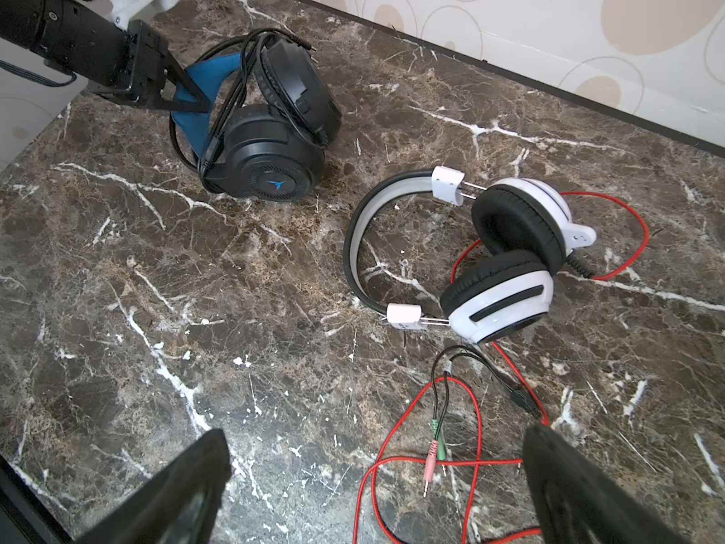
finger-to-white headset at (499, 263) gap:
0.19 metres
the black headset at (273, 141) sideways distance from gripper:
0.10 metres to the left
